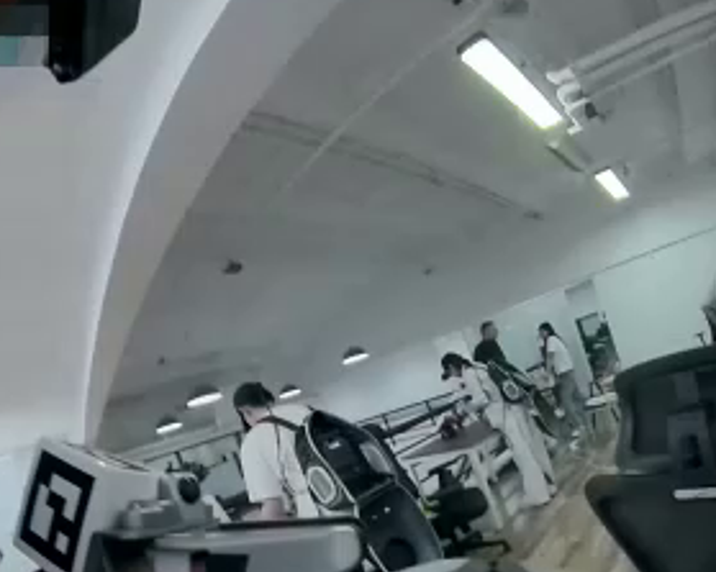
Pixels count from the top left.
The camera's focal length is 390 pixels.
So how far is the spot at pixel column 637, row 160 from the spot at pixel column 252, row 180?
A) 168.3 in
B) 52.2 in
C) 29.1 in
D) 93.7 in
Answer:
A) 168.3 in
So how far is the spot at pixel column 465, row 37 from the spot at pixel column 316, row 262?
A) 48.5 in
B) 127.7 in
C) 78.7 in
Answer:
B) 127.7 in
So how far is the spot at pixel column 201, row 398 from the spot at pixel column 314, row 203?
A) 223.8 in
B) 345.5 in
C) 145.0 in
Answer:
C) 145.0 in
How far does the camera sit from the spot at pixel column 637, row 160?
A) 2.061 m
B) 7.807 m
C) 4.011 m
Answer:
C) 4.011 m
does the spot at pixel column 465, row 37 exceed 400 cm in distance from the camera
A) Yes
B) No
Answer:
B) No
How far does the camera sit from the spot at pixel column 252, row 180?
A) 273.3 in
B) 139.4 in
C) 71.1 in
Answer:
B) 139.4 in
